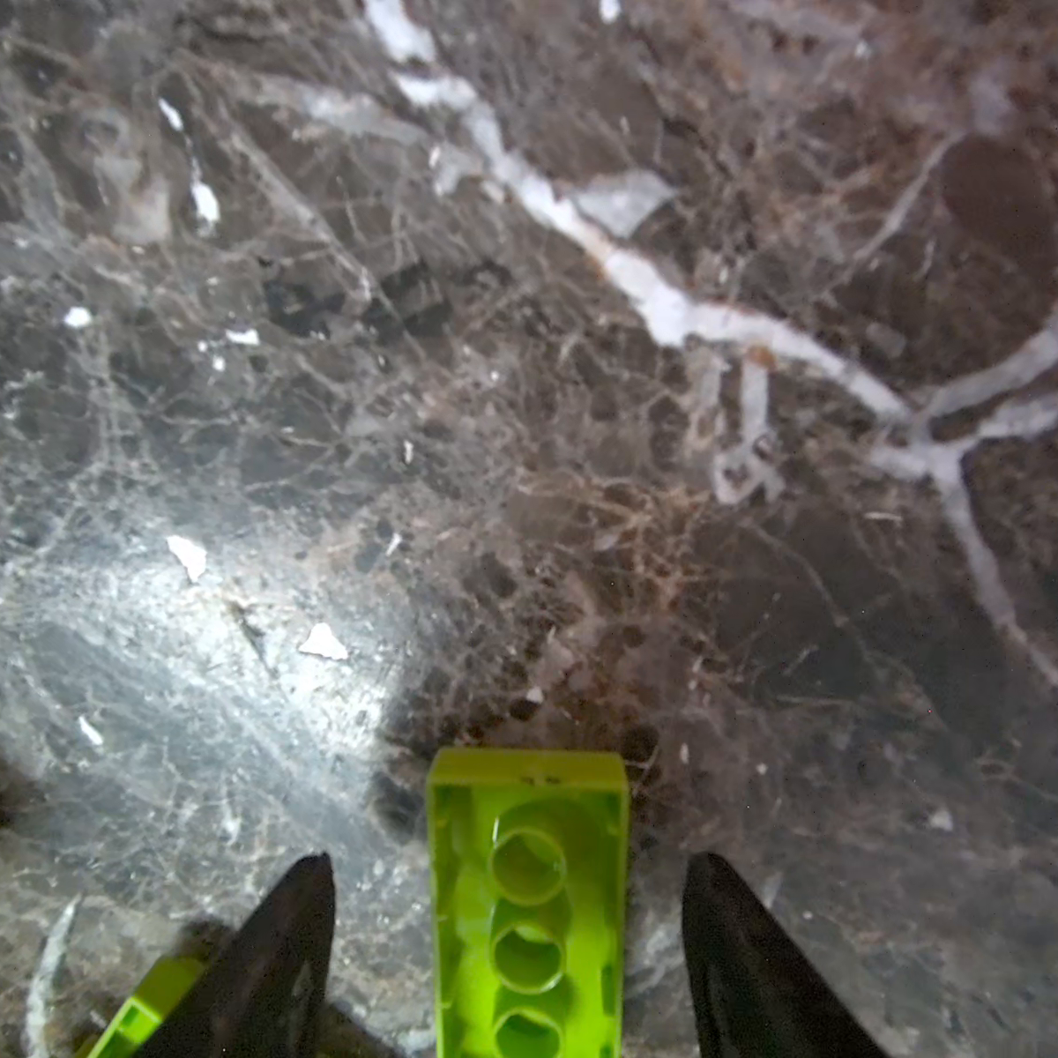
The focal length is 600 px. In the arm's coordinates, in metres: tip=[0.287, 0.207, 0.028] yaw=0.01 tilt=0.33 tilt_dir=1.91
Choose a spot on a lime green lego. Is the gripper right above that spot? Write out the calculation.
Lime green lego: at (525, 809)
Spot straight below the gripper: (499, 878)
Gap right in the image ~ 0.004 m
Gap up in the image ~ 0.011 m
Image right, in the arm's axes = (cos(yaw), sin(yaw)) = (cos(0.01), sin(0.01)) = (1.000, 0.010)
Image up, in the arm's axes = (-sin(yaw), cos(yaw)) = (-0.010, 1.000)
Move = gap right * image right + gap up * image up = 0.004 * (1.000, 0.010) + 0.011 * (-0.010, 1.000) = (0.004, 0.011) m
Target = tip + move = (0.287, 0.207) + (0.004, 0.011) = (0.291, 0.218) m
Distance to move = sqrt(0.004**2 + 0.011**2) = 0.012 m
Lined up (within 0.02 m)? 0.012 < 0.02, so yes
